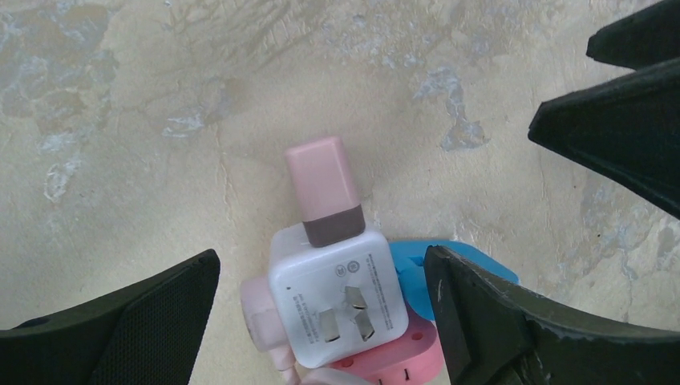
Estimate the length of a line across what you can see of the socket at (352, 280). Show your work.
True span ≈ 5.5 cm
Edge pixels: (276, 306), (394, 267)
Apparent span = √((394 - 276)² + (306 - 267)²) = 124 px
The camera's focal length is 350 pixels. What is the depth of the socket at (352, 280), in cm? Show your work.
Depth = focal length · true span / apparent span = 350 · 5.5 / 124 = 15.5 cm
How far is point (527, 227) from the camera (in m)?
0.23
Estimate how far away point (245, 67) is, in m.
0.21
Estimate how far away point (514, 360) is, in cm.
8.5
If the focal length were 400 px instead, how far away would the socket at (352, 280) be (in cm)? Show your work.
Depth = focal length · true span / apparent span = 400 · 5.5 / 124 = 17.7 cm
